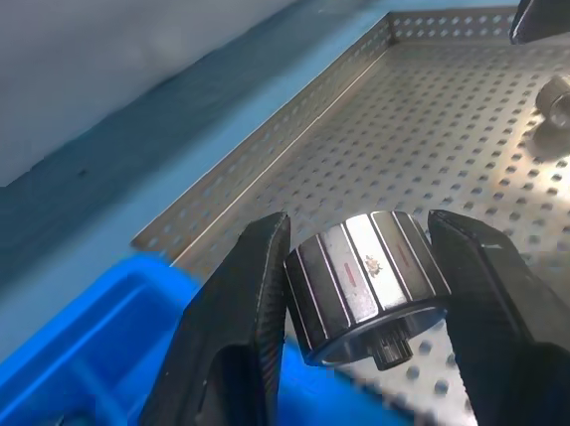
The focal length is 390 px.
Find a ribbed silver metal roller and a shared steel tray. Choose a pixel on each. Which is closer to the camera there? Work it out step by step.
Ribbed silver metal roller: at (368, 287), depth ~ 8.2 cm
Shared steel tray: at (421, 122), depth ~ 35.3 cm
Depths: 8.2 < 35.3
Closer: ribbed silver metal roller
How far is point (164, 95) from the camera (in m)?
0.580
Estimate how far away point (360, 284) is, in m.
0.083
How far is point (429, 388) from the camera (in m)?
0.185
